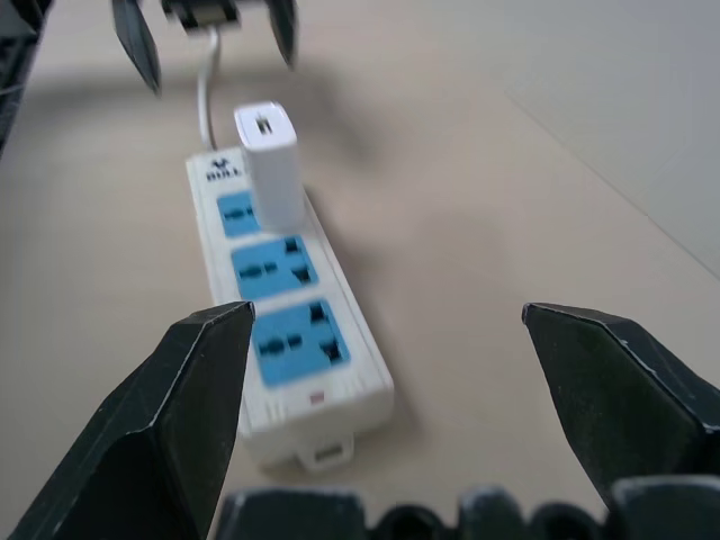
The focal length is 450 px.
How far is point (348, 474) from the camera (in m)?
0.17
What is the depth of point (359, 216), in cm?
27.9
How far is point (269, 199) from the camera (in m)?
0.21
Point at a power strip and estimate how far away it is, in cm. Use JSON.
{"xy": [318, 388], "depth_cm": 17.1}
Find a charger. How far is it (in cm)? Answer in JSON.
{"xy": [266, 129], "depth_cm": 20.0}
